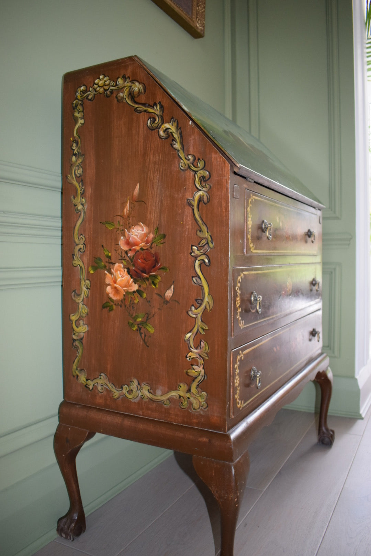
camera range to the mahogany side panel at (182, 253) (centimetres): 120.4
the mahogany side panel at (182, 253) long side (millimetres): 700
